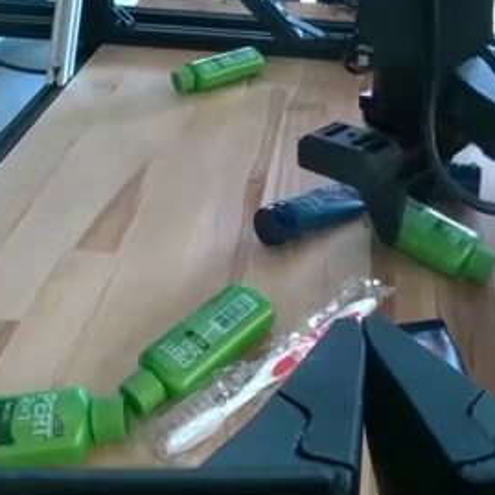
[request] Moving the center of a region of interest from the cap near (109, 413) over to the green bottle near (212, 337), is the horizontal move to the left or right?
[reply] Right
[request] If the green bottle near (212, 337) were nudged slightly to the right in the image, would the gap between it and the cap near (109, 413) in the photo shrink?
[reply] No
